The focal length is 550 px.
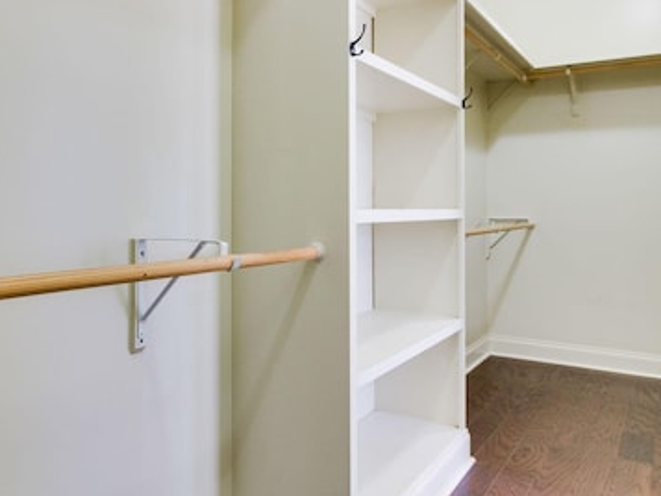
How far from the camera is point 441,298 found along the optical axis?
238 cm

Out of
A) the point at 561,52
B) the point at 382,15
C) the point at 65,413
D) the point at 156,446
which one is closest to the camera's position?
the point at 65,413

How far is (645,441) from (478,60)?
7.08 ft

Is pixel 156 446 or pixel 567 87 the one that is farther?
pixel 567 87

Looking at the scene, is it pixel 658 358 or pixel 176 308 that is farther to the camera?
pixel 658 358

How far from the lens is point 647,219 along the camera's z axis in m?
3.71

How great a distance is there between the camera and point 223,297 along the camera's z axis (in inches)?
65.1

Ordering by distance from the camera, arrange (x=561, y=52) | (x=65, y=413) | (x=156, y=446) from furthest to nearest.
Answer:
(x=561, y=52)
(x=156, y=446)
(x=65, y=413)

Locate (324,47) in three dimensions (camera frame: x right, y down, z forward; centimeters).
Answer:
(-2, -56, 149)

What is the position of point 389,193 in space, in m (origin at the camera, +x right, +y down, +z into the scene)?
(0.25, -0.24, 2.42)

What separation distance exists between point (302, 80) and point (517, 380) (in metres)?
2.72

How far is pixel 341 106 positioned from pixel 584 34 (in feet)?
9.40

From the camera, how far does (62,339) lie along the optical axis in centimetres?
120

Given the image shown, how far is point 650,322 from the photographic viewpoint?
12.3 feet

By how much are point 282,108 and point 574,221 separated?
115 inches

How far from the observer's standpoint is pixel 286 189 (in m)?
1.58

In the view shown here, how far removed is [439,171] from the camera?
2.32m

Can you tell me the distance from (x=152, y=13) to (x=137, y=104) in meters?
0.25

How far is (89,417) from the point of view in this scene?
1.26 metres

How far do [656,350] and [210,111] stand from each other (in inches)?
133

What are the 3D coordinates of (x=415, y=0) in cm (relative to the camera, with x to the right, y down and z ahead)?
(35, -105, 231)

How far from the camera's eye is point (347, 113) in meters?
1.47

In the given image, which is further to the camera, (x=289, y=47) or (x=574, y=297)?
(x=574, y=297)
